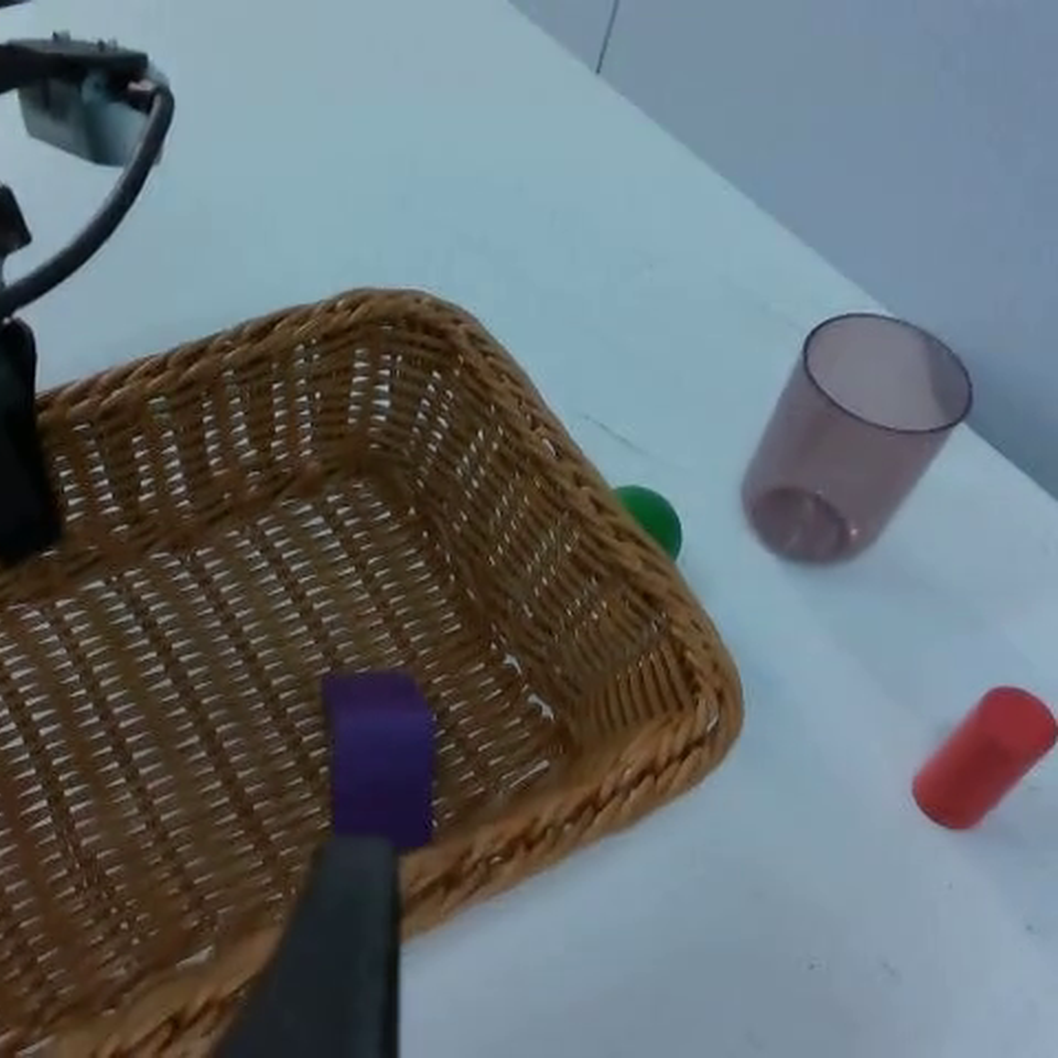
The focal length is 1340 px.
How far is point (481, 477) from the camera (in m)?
0.52
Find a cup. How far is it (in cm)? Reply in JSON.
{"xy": [858, 433], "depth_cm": 55.1}
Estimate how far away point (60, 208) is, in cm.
72.2
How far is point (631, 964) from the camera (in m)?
0.49
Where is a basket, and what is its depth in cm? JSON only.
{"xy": [618, 640], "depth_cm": 46.4}
